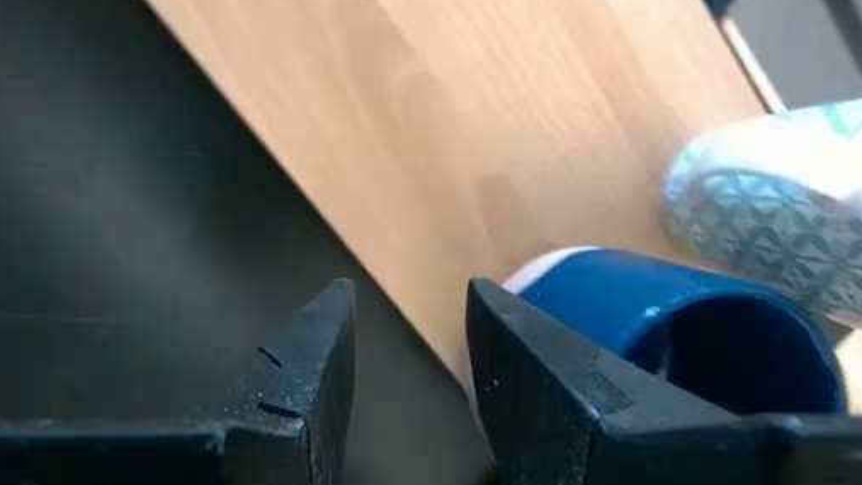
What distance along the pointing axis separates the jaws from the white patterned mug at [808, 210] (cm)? 7.0 cm.
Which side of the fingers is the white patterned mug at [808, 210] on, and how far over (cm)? Right: 12.9 cm.
